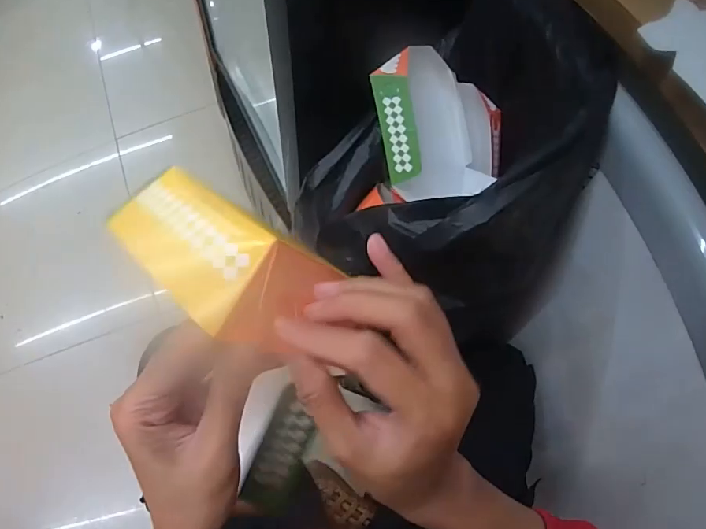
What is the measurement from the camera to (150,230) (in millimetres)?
208

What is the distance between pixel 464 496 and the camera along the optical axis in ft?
0.805

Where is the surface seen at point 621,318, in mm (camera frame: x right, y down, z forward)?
(270, 43, 430)

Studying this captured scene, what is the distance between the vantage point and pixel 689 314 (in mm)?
342

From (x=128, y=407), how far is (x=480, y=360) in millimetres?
529

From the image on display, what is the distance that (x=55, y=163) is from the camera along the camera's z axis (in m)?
1.311

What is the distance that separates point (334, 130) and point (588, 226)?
0.315 m

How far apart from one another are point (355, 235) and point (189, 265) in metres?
0.246

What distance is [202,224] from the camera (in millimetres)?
206

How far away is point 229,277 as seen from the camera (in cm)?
19.2

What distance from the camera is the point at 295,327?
193mm

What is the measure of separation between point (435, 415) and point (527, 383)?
19.32 inches

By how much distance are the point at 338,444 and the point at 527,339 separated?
19.10 inches

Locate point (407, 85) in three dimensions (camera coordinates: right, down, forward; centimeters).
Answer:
(5.5, -16.5, 42.9)

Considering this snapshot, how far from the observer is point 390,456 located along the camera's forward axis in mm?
195

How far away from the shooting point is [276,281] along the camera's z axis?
7.89 inches

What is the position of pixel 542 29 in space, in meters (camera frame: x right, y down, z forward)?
(0.191, -0.227, 0.405)
